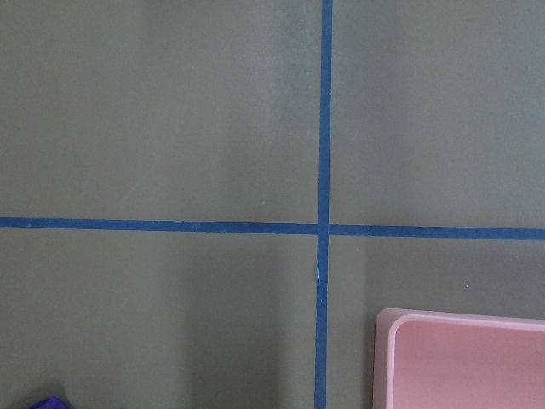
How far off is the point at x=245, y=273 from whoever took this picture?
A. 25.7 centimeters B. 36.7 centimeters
B. 36.7 centimeters
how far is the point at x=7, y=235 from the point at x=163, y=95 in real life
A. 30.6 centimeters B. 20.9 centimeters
B. 20.9 centimeters
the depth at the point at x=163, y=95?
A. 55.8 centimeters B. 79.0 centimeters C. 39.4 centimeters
C. 39.4 centimeters
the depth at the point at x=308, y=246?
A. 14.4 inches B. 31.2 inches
A. 14.4 inches
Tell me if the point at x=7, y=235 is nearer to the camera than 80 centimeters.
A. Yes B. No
A. Yes
